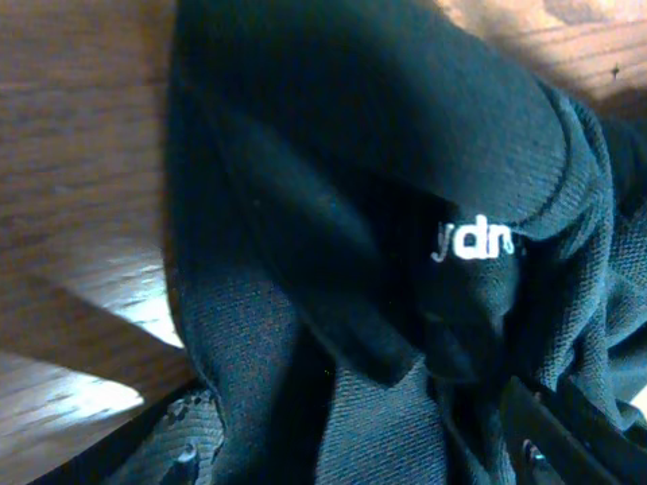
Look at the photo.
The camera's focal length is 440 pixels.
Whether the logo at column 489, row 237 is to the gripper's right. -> yes
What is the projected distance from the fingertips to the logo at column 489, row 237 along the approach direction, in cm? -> Around 0.9 cm to go.
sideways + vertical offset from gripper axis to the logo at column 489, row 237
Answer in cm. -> Move 2.7 cm to the right and 3.4 cm up.
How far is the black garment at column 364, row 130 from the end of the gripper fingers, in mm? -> roughly 57 mm
